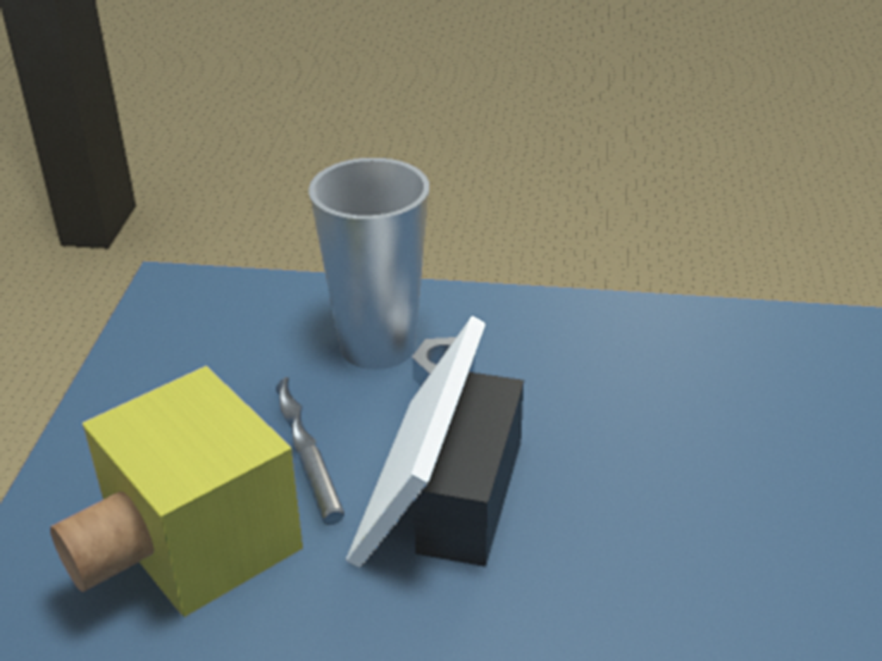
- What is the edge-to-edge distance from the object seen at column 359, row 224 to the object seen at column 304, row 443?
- about 4.1 cm
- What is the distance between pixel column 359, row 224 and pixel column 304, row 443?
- about 12.3 cm
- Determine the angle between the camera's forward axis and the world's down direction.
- about 53 degrees
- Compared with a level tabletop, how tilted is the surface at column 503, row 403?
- about 0 degrees
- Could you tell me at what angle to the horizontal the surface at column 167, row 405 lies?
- about 0 degrees
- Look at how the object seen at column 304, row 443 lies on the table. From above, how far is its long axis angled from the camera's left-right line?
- about 70 degrees
